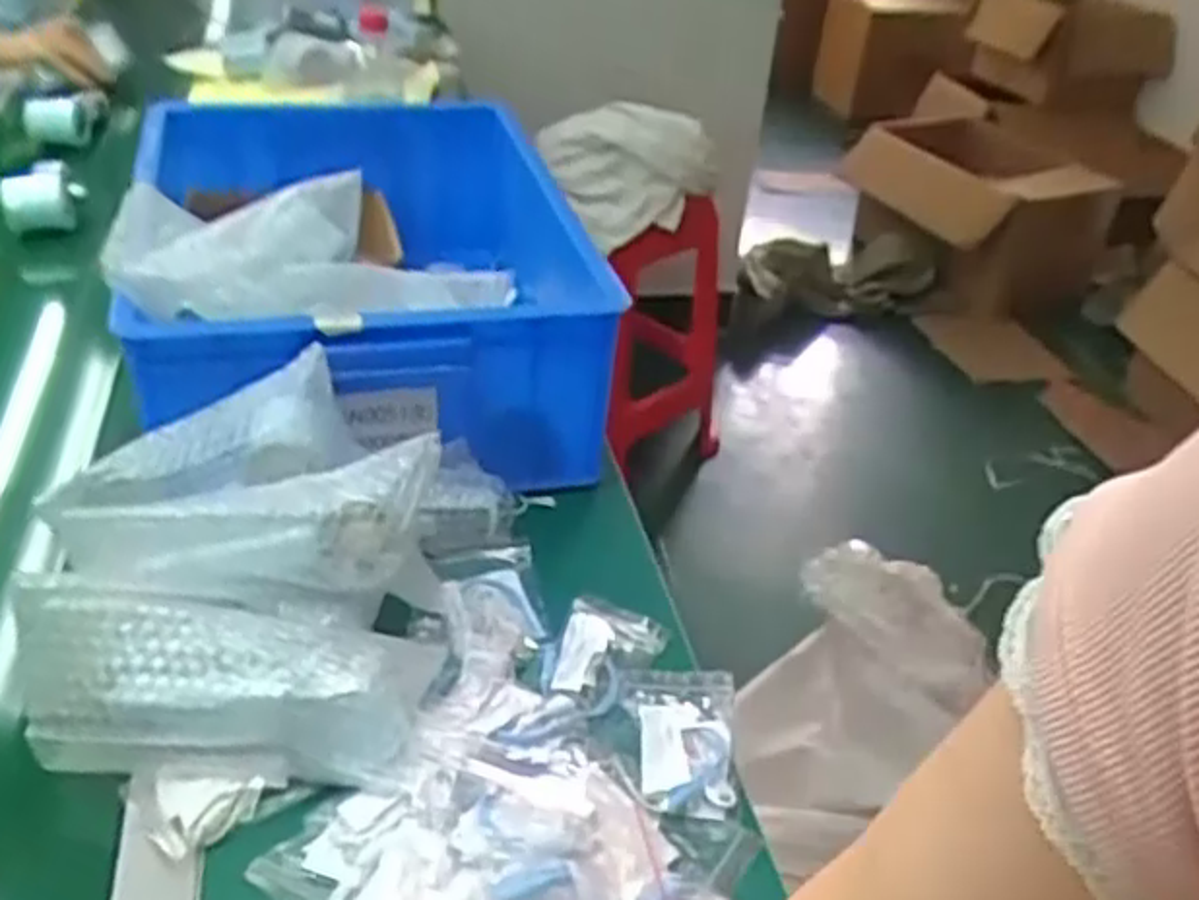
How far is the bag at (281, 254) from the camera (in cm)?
76.2
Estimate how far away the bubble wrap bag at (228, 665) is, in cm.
59.9
